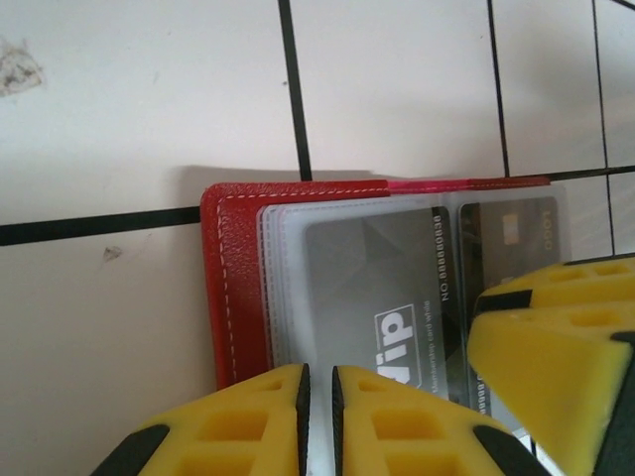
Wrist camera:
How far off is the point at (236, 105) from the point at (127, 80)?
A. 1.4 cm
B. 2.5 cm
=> B
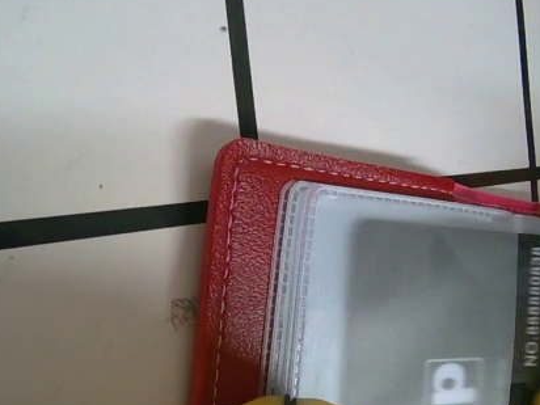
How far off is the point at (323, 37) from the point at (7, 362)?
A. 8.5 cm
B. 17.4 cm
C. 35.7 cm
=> A
